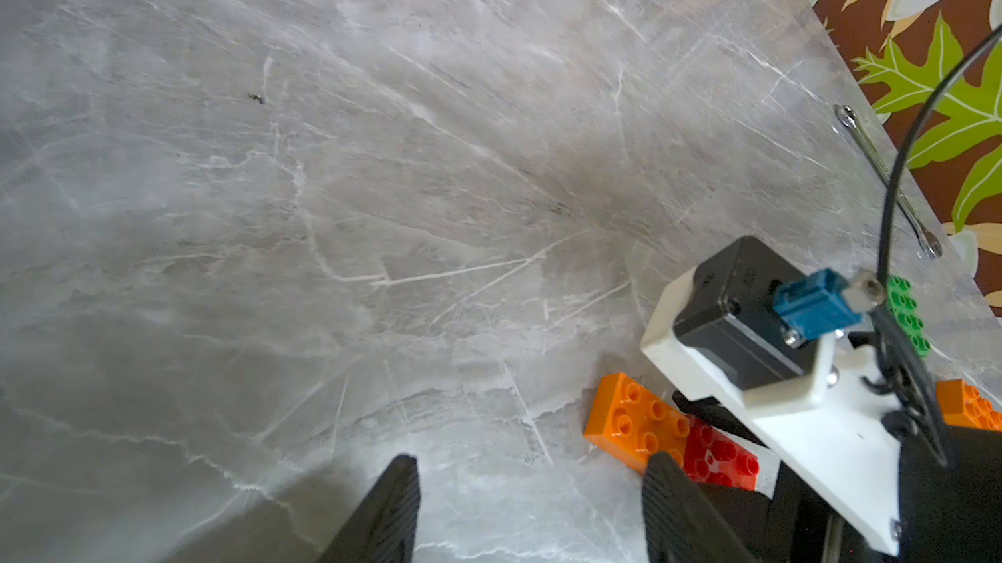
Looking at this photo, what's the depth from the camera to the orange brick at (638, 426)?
0.224m
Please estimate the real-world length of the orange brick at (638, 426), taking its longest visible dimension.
0.051m
